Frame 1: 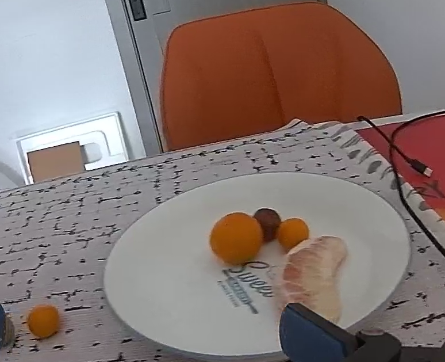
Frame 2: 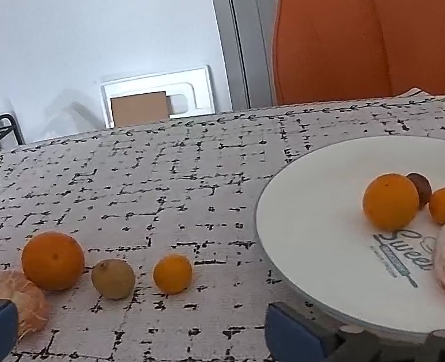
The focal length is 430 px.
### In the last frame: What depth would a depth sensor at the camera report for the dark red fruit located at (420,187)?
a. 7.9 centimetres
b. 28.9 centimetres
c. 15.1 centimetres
b. 28.9 centimetres

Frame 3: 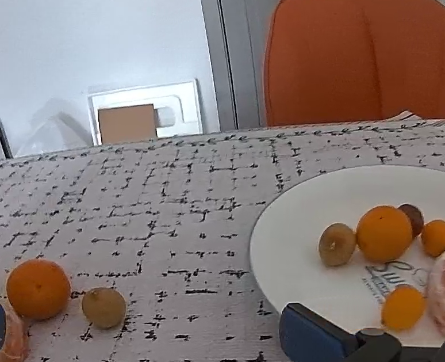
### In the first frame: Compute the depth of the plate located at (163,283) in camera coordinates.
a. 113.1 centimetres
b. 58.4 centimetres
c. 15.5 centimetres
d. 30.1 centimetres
d. 30.1 centimetres

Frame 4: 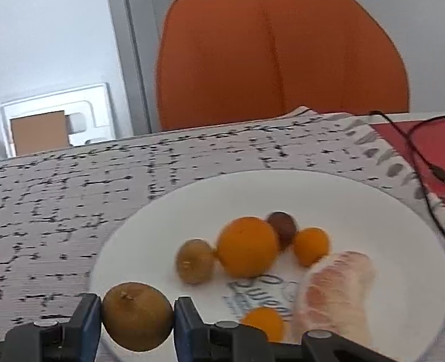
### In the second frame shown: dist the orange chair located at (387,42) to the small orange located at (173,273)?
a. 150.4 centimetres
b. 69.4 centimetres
b. 69.4 centimetres

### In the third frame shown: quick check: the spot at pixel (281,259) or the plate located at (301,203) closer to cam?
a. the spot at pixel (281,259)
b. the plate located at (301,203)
a. the spot at pixel (281,259)

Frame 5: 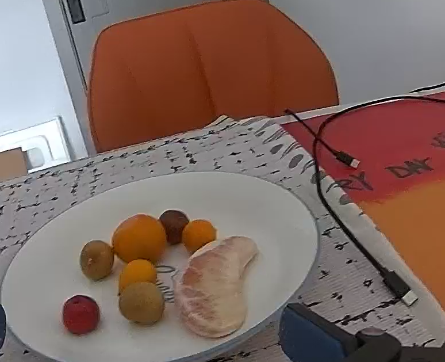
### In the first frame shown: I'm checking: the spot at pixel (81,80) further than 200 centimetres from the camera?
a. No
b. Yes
a. No

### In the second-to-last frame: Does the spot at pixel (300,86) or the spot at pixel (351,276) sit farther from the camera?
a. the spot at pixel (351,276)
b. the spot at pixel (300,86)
b. the spot at pixel (300,86)

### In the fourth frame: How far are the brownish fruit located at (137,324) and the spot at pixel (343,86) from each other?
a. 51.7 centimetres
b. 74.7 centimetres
b. 74.7 centimetres

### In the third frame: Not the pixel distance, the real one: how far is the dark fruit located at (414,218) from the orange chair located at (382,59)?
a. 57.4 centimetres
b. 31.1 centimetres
a. 57.4 centimetres

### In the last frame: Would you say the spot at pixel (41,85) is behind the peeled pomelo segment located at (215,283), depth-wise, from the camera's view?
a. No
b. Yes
b. Yes

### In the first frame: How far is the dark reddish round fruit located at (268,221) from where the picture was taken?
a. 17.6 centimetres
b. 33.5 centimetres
b. 33.5 centimetres

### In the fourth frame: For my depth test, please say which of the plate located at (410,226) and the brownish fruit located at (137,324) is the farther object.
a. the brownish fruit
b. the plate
b. the plate

